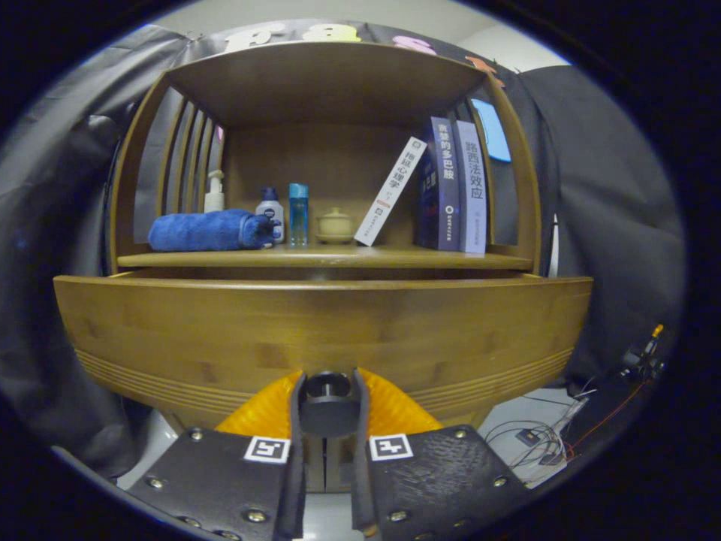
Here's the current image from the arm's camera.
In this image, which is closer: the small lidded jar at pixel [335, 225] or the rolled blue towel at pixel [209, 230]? the rolled blue towel
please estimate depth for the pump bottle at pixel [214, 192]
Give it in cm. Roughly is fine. 43 centimetres
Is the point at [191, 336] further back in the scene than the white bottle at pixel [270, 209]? no
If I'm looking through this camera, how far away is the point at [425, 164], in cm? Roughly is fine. 41 centimetres
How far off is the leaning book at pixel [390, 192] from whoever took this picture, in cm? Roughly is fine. 40 centimetres
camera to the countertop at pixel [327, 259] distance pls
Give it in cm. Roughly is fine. 23 centimetres
